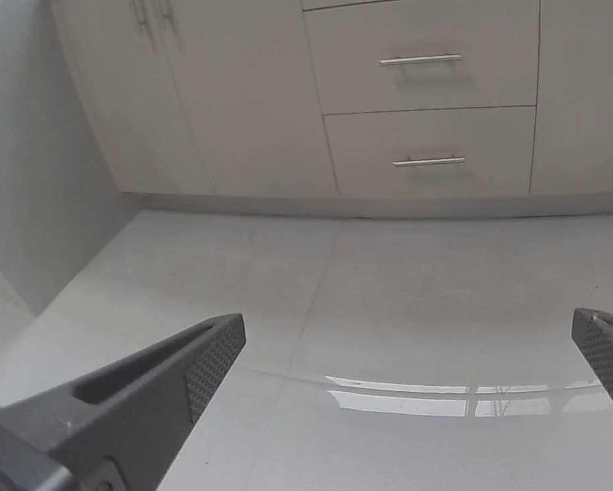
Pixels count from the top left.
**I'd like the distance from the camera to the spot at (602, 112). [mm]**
Roughly 475 mm

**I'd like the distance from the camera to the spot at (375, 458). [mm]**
Roughly 518 mm

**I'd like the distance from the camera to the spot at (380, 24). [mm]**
Roughly 530 mm

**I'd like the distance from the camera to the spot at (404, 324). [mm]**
Roughly 679 mm

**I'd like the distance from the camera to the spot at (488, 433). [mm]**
Roughly 482 mm

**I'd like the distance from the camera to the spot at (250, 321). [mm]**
Roughly 796 mm

